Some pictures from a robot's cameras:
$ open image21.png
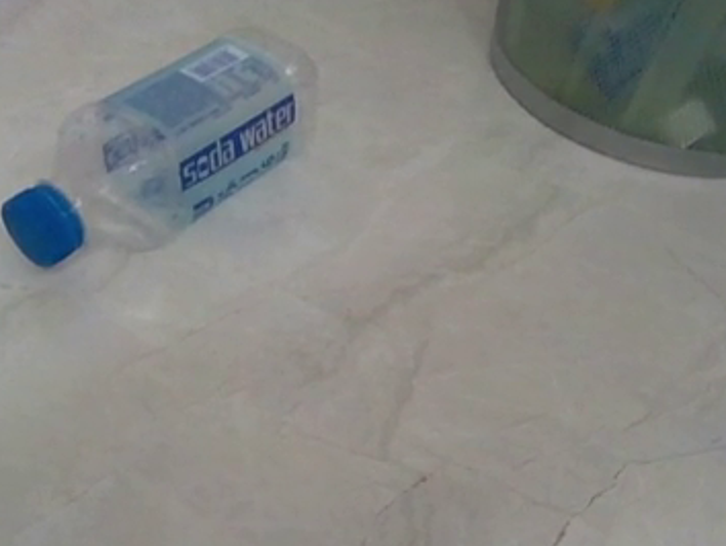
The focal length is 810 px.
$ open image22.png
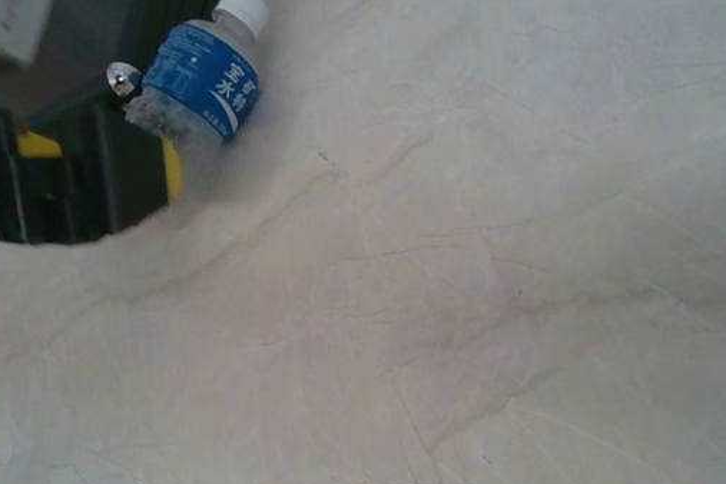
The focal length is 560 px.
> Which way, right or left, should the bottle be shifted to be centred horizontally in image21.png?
right
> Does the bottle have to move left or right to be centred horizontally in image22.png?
right
